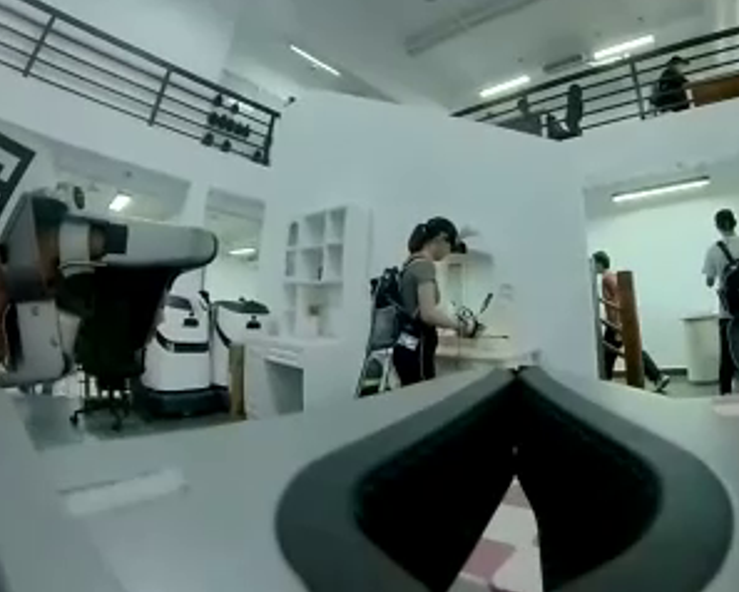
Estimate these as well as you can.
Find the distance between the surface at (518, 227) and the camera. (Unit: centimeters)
The surface at (518, 227) sits about 232.0 cm away.
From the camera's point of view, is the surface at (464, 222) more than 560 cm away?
no
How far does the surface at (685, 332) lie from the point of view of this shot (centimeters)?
It's about 310.4 cm away.
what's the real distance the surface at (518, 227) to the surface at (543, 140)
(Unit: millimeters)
Best guess: 642 mm.
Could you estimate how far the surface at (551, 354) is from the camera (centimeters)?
Roughly 214.1 cm from the viewpoint.
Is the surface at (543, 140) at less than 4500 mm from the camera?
yes
